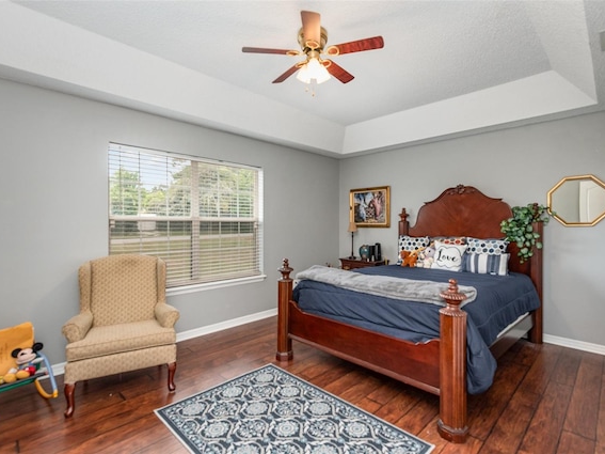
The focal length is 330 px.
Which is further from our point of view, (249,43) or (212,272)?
(212,272)

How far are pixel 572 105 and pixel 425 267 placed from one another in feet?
7.27

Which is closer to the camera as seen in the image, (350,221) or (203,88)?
(203,88)

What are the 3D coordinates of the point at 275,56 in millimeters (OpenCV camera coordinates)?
(-232, -1507, 2890)

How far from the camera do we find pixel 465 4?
216 centimetres

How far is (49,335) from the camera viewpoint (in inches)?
115

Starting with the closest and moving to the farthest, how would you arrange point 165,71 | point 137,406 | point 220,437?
point 220,437
point 137,406
point 165,71

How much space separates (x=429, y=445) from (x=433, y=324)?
70 cm

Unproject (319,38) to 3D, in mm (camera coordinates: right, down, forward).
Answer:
(114, -1233, 2142)

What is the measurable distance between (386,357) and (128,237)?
9.09 ft

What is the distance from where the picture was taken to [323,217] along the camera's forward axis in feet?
17.7

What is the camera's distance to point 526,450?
1865mm

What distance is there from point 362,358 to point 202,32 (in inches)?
112

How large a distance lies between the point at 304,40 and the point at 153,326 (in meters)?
2.51

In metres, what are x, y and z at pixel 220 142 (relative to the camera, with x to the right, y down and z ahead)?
(-1.01, -1.04, 4.06)

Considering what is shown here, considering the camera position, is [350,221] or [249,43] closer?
[249,43]

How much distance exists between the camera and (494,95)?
353 centimetres

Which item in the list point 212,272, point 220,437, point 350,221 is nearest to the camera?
point 220,437

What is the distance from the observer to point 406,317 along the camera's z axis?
2327 mm

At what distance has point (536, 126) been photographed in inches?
144

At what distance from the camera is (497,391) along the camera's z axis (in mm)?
2520

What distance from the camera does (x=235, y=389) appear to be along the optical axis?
8.50 ft

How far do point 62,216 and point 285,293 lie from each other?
6.98ft
